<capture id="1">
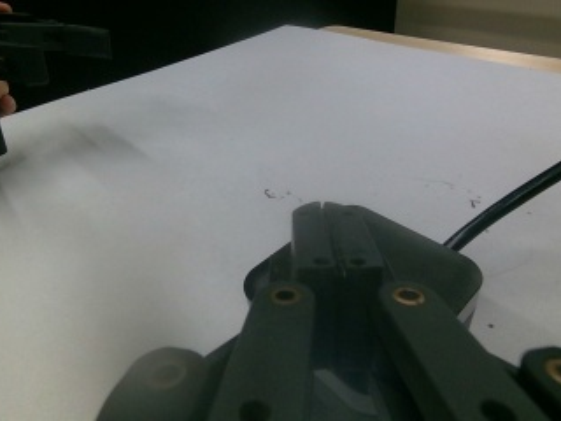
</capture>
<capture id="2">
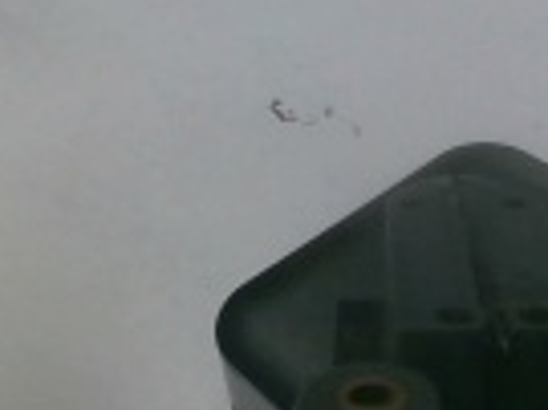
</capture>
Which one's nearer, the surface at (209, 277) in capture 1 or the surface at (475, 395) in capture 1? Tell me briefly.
The closer one is the surface at (475, 395) in capture 1.
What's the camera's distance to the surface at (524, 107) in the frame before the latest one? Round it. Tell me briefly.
Around 12 inches.
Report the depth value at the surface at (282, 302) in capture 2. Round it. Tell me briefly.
It's roughly 4 inches from the lens.
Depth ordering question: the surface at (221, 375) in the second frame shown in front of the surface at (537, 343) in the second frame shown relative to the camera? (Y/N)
N
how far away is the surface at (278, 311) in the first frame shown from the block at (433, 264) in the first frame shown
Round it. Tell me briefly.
Just about 3 inches.
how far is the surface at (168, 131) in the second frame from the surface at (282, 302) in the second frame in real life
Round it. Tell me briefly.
I get 6 inches.
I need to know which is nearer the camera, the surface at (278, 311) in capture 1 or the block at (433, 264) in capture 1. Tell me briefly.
The surface at (278, 311) in capture 1 is closer to the camera.
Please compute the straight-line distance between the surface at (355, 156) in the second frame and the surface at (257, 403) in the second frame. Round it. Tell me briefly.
About 5 inches.
